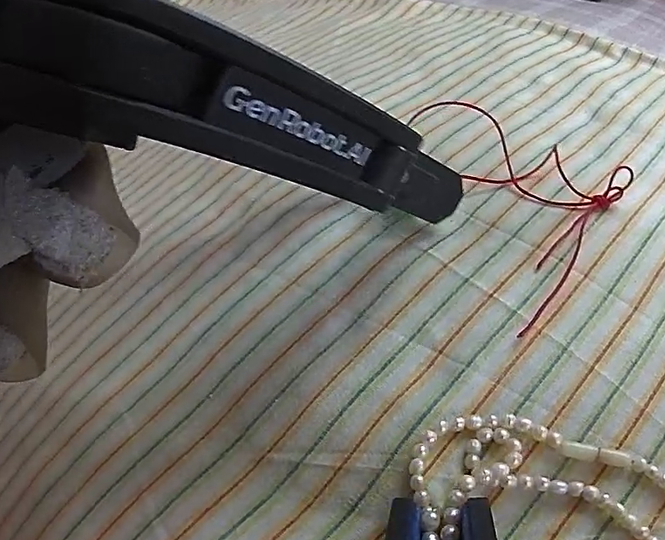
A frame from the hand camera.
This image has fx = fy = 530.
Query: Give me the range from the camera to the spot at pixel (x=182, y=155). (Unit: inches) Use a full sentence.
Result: The z-distance from the camera to the spot at pixel (x=182, y=155) is 10 inches.
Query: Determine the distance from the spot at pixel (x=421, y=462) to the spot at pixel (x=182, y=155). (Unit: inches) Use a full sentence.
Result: A string stretched from the spot at pixel (x=421, y=462) to the spot at pixel (x=182, y=155) would measure 7 inches.
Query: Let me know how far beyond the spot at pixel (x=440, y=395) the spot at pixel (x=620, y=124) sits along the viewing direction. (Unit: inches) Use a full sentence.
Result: The depth gap between the spot at pixel (x=440, y=395) and the farther spot at pixel (x=620, y=124) is 3 inches.
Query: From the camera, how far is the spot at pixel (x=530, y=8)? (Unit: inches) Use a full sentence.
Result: From where the picture was taken, the spot at pixel (x=530, y=8) is about 13 inches away.
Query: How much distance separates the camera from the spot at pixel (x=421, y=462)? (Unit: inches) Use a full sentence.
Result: From the lens, the spot at pixel (x=421, y=462) is about 5 inches away.
